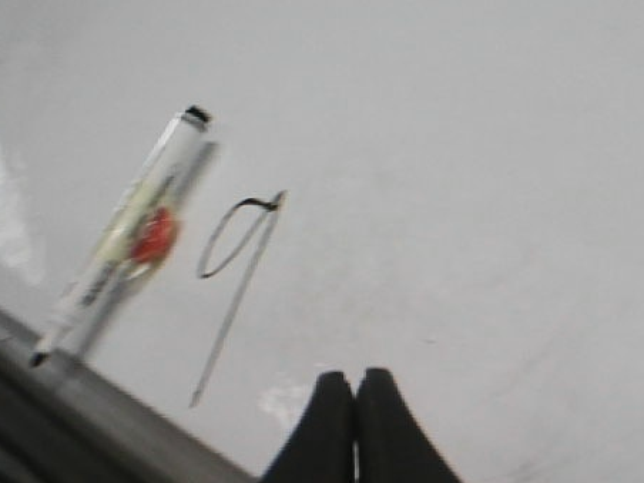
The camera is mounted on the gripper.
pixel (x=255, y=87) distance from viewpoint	36.0 centimetres
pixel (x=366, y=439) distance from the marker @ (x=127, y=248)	27.2 centimetres
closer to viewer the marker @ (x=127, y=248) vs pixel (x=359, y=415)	pixel (x=359, y=415)
